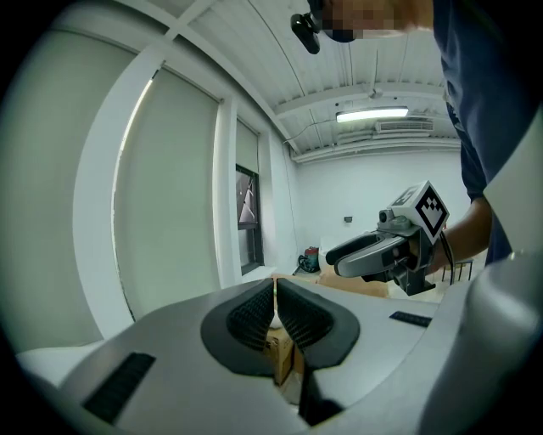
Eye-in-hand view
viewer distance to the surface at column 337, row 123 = 2.02 m
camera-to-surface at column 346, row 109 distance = 1.60 m
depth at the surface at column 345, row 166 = 2.68 m
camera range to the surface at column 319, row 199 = 2.92 m
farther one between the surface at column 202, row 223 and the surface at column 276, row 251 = the surface at column 276, row 251
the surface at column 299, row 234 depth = 2.83 m
